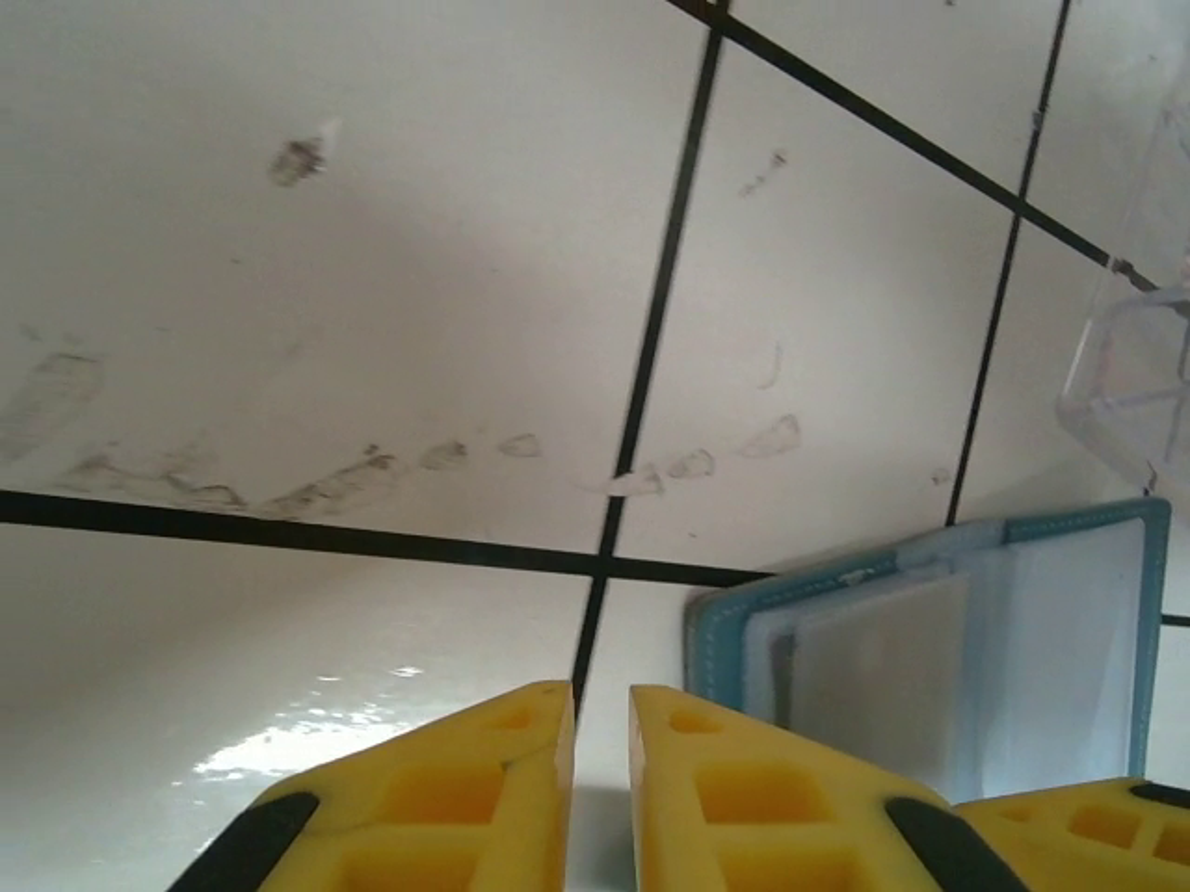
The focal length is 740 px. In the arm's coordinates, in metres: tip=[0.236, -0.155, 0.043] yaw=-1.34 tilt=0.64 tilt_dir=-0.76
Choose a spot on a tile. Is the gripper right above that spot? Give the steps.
Tile: at (841, 261)
Where the gripper would land: (490, 631)
Error right in the image ≈ 0.079 m
Error up in the image ≈ 0.066 m
Image right, in the arm's axes = (cos(yaw), sin(yaw)) = (cos(-1.34), sin(-1.34)) = (0.229, -0.973)
Image up, in the arm's axes = (-sin(yaw), cos(yaw)) = (0.973, 0.229)
Move = error right × image right + error up × image up = 0.079 × (0.229, -0.973) + 0.066 × (0.973, 0.229) = (0.082, -0.062) m
New position = tip + move = (0.236, -0.155) + (0.082, -0.062) = (0.318, -0.217) m
Distance to move = √(0.082² + (-0.062)²) = 0.103 m
Lined up (within 0.02 m)? 0.103 ≥ 0.02, so no
